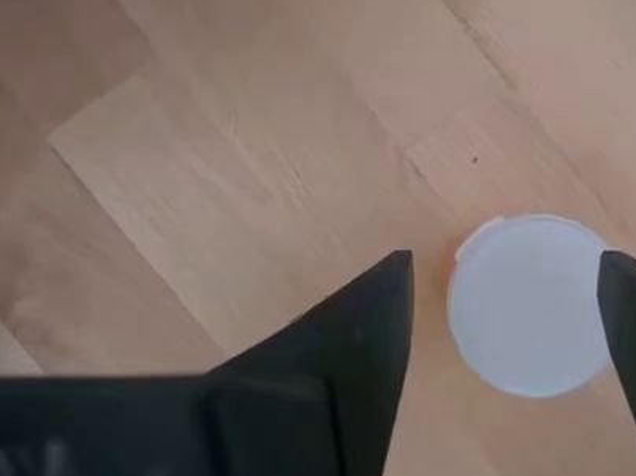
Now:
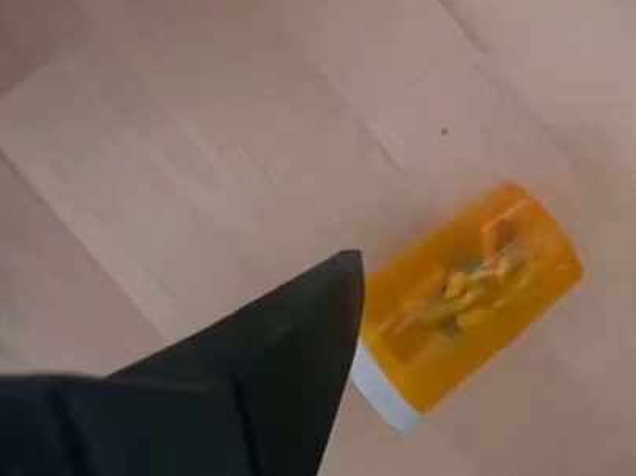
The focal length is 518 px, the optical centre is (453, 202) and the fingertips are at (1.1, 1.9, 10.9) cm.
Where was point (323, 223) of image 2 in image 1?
[363, 237]
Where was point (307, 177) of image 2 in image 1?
[349, 196]
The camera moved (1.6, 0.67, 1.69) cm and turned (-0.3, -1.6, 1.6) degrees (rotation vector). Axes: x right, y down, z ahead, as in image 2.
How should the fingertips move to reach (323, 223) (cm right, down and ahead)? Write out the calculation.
Same point in image 1: (363, 237)
Lens distortion: small
With the camera's turn undone = (363, 237) rotated by (0.3, 1.6, -1.6) degrees = (379, 236)
Shift in x = 379 - 323 = 56 px
Pixels from centre = 379 - 453 = -74 px
Depth = (focal length * move right - pixels from centre * move ahead) / shift = (518 * 1.6 - (-74) * 1.69) / 56 = (828.8 - (-125.06)) / 56 = 953.86 / 56 = 17.0 cm
Right of the camera = (x - centre x) * depth / focal length = (323 - 453) * 17.0 / 518 = -4.3 cm
Down from the camera = (y - centre y) * depth / focal length = (223 - 202) * 17.0 / 518 = 0.7 cm
From the fingertips = (right, down, depth) - fingertips = (-4.3, 0.7, 17.0) - (1.1, 1.9, 10.9) = (-5.4, -1.2, 6.1) cm
Between the fingers? no
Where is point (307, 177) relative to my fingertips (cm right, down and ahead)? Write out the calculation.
Same point in image 1: (349, 196)
Lens distortion: small
With the camera's turn undone = (349, 196) rotated by (0.3, 1.6, -1.6) degrees = (364, 196)
Shift in x = 364 - 307 = 57 px
Pixels from centre = 364 - 453 = -89 px
Depth = (focal length * move right - pixels from centre * move ahead) / shift = (518 * 1.6 - (-89) * 1.69) / 57 = (828.8 - (-150.41)) / 57 = 979.21 / 57 = 17.2 cm
Right of the camera = (x - centre x) * depth / focal length = (307 - 453) * 17.2 / 518 = -4.8 cm
Down from the camera = (y - centre y) * depth / focal length = (177 - 202) * 17.2 / 518 = -0.8 cm
From the fingertips = (right, down, depth) - fingertips = (-4.8, -0.8, 17.2) - (1.1, 1.9, 10.9) = (-5.9, -2.7, 6.3) cm
Between the fingers? no
